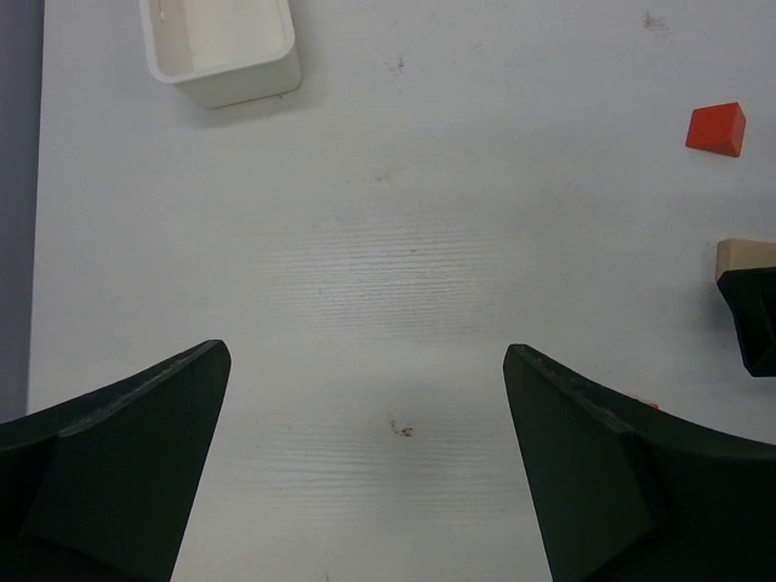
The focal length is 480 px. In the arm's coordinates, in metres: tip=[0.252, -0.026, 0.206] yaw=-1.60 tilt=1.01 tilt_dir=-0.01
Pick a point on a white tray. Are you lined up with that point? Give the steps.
White tray: pixel (227, 53)
Going straight down, the gripper lands at: (385, 355)
Offset right in the image ≈ -0.126 m
Offset up in the image ≈ 0.234 m
Image right, in the arm's axes = (cos(yaw), sin(yaw)) = (cos(-1.60), sin(-1.60)) = (-0.029, -1.000)
Image up, in the arm's axes = (-sin(yaw), cos(yaw)) = (1.000, -0.029)
Move = offset right * image right + offset up * image up = -0.126 * (-0.029, -1.000) + 0.234 * (1.000, -0.029) = (0.238, 0.119) m
Target = tip + move = (0.252, -0.026) + (0.238, 0.119) = (0.490, 0.093) m
Length of the move = sqrt(0.238^2 + 0.119^2) = 0.266 m
Lined up (within 0.02 m)? 0.266 >= 0.02, so no
